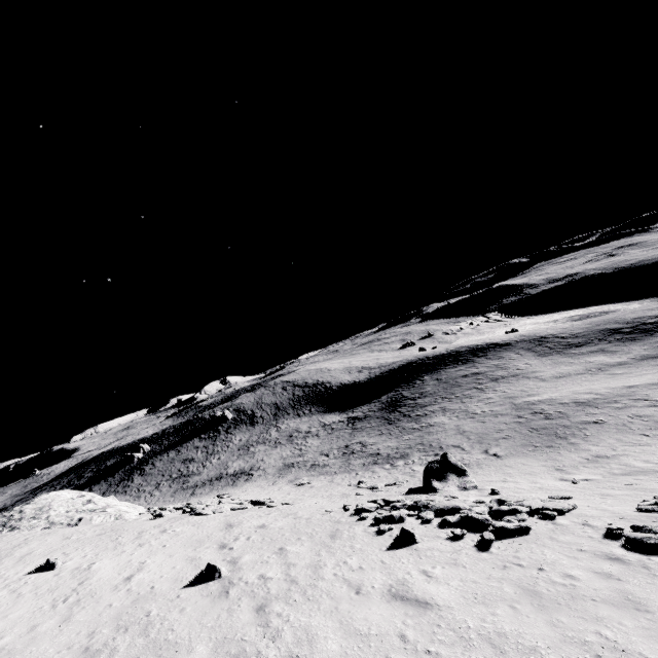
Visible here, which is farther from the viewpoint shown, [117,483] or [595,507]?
[117,483]

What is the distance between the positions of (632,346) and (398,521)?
52.7 metres

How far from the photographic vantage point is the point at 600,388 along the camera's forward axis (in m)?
34.2

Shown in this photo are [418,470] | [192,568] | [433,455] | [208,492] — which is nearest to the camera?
[192,568]

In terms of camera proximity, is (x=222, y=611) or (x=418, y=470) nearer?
(x=222, y=611)

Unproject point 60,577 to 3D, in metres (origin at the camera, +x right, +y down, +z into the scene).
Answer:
(-10.15, 9.37, 12.42)

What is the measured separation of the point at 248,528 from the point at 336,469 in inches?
987

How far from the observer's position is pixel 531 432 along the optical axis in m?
28.5

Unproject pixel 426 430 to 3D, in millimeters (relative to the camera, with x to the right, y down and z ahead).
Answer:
(11896, 12399, 40281)

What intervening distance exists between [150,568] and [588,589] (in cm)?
1389

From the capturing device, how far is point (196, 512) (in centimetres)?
2100

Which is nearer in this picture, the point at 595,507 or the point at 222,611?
the point at 222,611

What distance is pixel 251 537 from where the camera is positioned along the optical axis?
14406 mm

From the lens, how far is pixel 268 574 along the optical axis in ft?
34.9

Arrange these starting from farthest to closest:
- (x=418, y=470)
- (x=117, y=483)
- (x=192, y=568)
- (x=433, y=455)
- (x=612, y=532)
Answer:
(x=117, y=483) > (x=433, y=455) > (x=418, y=470) > (x=192, y=568) > (x=612, y=532)

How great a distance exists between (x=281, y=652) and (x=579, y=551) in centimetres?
855

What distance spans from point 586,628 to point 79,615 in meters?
12.9

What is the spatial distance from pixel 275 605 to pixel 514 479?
740 inches

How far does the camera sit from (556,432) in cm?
2683

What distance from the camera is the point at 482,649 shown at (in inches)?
253

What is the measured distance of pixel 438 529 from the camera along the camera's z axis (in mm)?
12539

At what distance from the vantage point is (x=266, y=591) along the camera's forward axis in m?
9.53

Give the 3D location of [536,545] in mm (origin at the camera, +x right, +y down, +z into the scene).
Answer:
(6410, 6696, 10180)
